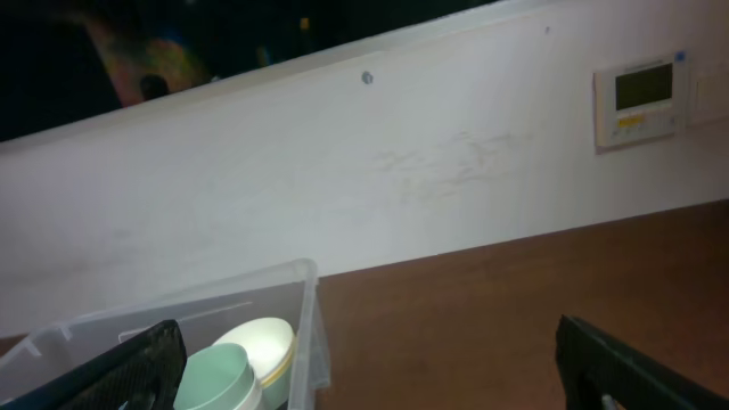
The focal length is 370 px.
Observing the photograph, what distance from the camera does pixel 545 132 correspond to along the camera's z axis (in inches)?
23.36

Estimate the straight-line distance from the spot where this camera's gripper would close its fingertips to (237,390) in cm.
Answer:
26.5

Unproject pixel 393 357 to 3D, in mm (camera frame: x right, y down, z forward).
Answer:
(41, 195, 469)

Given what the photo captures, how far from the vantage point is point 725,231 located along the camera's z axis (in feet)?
1.76

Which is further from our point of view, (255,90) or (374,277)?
(374,277)

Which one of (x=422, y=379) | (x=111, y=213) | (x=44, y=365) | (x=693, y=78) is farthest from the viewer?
(x=111, y=213)

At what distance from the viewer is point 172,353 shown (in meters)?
0.09

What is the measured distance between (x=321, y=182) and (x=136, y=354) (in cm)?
57.8

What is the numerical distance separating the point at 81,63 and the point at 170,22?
177 millimetres

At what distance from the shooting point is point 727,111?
55.8 centimetres

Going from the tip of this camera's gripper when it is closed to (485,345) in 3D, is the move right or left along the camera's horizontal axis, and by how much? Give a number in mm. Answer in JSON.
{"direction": "right", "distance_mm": 153}

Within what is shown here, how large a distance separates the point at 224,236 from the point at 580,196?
2.097 ft

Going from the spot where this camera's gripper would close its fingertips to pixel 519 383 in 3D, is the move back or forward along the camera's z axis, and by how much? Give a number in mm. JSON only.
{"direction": "forward", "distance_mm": 295}

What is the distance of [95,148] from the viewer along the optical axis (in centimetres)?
66.1

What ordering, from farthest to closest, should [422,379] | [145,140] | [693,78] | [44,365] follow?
[145,140]
[693,78]
[44,365]
[422,379]

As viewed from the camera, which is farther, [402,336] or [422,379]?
[402,336]

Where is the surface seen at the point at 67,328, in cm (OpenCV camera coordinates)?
(-39.7, 16.9, 49.5)

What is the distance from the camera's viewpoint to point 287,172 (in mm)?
648

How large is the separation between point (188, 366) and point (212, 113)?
1.381ft

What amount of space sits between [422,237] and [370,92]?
0.882ft

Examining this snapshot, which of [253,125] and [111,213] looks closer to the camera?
[253,125]

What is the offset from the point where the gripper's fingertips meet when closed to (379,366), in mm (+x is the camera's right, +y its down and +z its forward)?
(24, 168, 365)

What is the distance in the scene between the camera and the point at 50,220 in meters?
0.72

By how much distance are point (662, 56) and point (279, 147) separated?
23.74 inches

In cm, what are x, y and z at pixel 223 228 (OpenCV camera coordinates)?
(-25.8, 4.7, 69.4)

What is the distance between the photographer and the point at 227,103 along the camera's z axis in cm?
61.5

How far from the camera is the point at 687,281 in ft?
1.52
